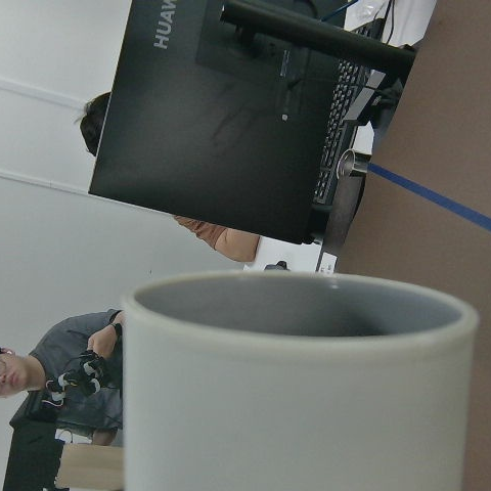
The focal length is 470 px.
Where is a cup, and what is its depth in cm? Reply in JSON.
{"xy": [276, 381], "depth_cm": 9.4}
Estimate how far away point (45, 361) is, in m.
1.847
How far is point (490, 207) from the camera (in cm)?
42.1
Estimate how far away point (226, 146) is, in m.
0.663
